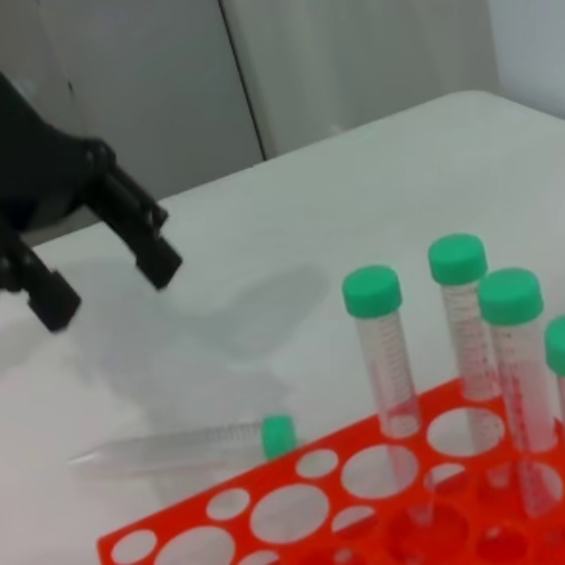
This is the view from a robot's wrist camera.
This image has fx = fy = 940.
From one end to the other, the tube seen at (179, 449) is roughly 11.6 cm.
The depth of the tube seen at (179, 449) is 47.7 cm.
